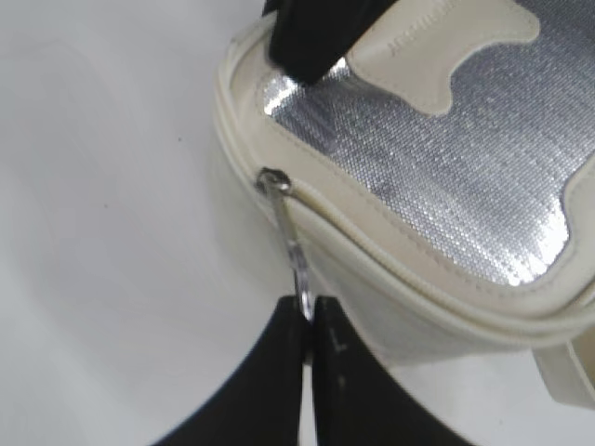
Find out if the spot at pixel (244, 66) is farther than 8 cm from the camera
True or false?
true

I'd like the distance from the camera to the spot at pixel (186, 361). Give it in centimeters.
21.7

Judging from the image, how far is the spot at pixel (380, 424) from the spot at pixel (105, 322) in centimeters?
18.9

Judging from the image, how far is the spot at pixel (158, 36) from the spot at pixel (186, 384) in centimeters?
23.2

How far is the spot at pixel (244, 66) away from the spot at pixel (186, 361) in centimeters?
13.9

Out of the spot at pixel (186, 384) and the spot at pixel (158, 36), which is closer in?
spot at pixel (186, 384)

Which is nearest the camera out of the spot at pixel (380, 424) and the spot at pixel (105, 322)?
spot at pixel (380, 424)

